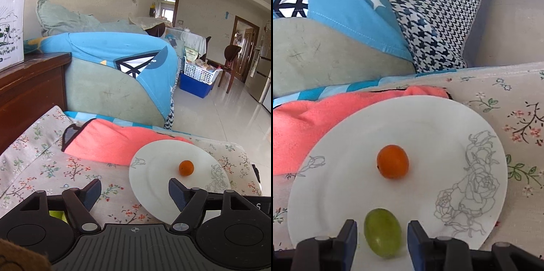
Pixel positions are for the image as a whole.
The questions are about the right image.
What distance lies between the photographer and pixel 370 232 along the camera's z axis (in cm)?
19.0

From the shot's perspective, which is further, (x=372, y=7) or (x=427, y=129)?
(x=372, y=7)

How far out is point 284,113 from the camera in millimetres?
348

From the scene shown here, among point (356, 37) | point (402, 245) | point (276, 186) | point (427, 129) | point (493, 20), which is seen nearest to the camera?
point (402, 245)

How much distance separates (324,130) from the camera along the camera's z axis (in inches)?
12.01

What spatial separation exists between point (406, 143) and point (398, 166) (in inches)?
1.48

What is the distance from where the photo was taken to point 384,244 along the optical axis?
0.185 metres

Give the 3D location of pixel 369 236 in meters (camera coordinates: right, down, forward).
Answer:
(-0.028, 0.075, 0.190)

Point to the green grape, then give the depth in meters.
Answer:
[383, 237], 0.186 meters

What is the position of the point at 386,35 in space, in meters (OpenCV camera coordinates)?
(-0.028, -0.138, 0.354)

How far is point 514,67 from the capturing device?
311 mm

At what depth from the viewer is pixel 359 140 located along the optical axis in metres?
0.289

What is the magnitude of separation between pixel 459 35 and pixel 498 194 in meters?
0.569

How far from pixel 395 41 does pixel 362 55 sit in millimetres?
52

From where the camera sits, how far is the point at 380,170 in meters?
0.243

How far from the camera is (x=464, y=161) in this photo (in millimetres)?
231

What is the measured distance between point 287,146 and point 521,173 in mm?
261

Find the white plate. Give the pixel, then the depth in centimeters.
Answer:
[346, 180], 25.8 centimeters

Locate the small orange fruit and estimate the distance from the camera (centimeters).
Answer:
(393, 161), 23.7 centimeters

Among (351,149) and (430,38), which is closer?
(351,149)
